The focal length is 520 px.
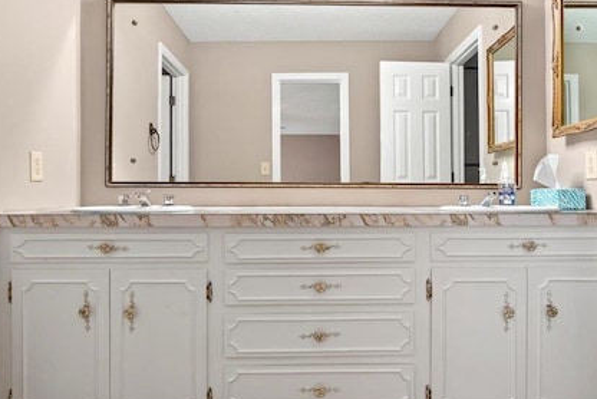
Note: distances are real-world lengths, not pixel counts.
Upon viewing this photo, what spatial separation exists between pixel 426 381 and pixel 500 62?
1529 millimetres

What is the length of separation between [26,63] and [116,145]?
55cm

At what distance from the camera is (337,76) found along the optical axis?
2.45m

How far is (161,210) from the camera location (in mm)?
1982

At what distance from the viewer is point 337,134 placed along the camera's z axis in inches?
96.6

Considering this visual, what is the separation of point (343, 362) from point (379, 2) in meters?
1.65

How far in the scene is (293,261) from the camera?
1855 mm

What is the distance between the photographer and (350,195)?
247cm

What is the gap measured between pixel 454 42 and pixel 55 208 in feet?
6.47

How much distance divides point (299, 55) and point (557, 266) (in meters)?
1.45

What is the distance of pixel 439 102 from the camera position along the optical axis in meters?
2.46

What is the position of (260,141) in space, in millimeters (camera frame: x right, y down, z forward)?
(-178, -275, 2459)

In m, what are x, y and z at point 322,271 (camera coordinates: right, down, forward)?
(0.09, 0.26, 1.86)

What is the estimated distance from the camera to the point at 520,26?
8.05 feet

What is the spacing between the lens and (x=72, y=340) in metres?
1.85

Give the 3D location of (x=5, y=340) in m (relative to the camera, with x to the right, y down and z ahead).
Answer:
(-1.03, 0.49, 1.85)

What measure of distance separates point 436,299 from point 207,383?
2.86 ft

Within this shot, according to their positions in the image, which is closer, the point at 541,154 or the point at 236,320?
the point at 236,320

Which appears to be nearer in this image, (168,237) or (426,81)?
(168,237)

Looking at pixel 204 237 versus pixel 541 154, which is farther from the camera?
pixel 541 154

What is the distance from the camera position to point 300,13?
247 centimetres
